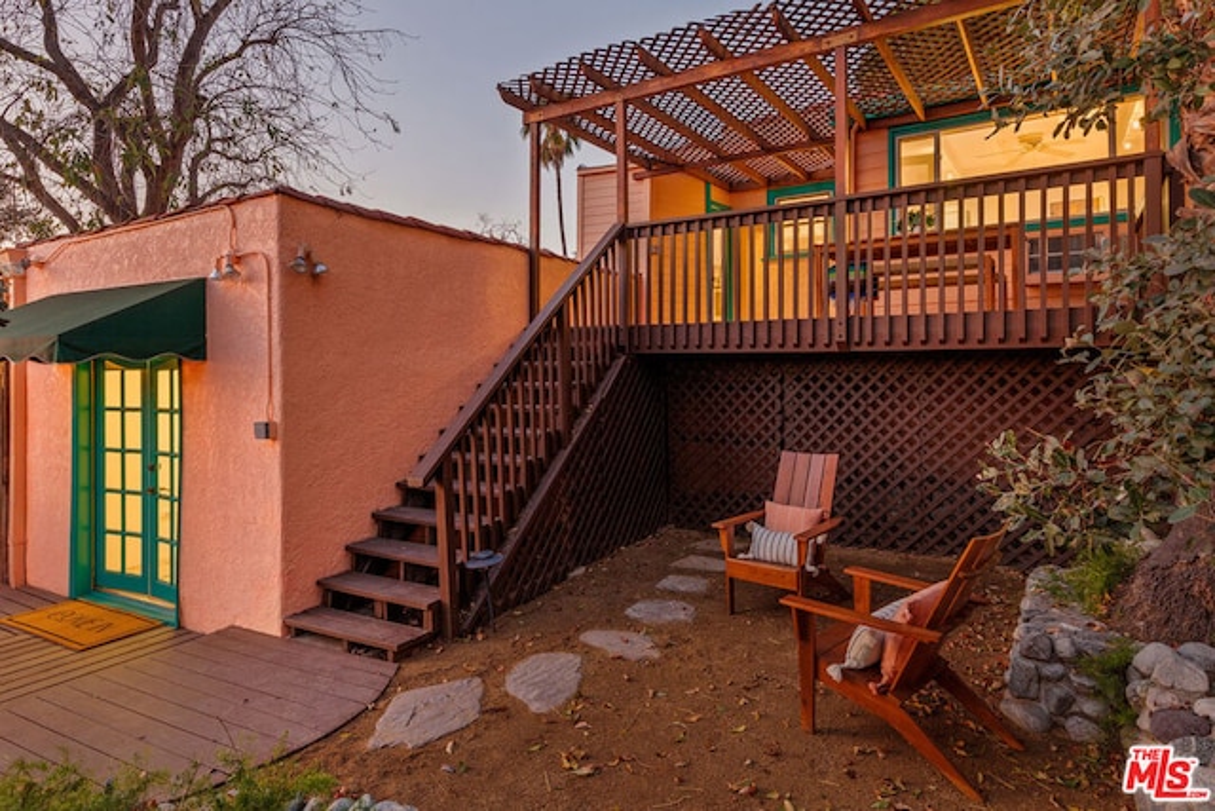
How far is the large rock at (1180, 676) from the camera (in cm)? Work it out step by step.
Edge pixels: (1154, 666), (1210, 691)
Real size: about 22.0 cm
Size in the image = sqrt((1210 - 1154)^2 + (691 - 666)^2) = 61 px
Focal length: about 660 px
Depth = focal length * real size / size in the image = 660 * 22.0 / 61 = 238.0 cm
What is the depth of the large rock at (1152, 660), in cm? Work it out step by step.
Edge pixels: (1166, 645), (1138, 675)
Real size: about 15.7 cm
Size in the image = sqrt((1166 - 1138)^2 + (675 - 645)^2) = 41 px
Depth = focal length * real size / size in the image = 660 * 15.7 / 41 = 252.7 cm
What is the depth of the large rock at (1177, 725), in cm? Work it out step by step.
Edge pixels: (1148, 731), (1214, 723)
Real size: about 22.6 cm
Size in the image = sqrt((1214 - 1148)^2 + (731 - 723)^2) = 66 px
Depth = focal length * real size / size in the image = 660 * 22.6 / 66 = 226.0 cm
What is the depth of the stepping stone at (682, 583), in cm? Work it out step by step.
Edge pixels: (658, 581), (709, 586)
Real size: about 37.8 cm
Size in the image = sqrt((709 - 658)^2 + (586 - 581)^2) = 51 px
Depth = focal length * real size / size in the image = 660 * 37.8 / 51 = 489.2 cm
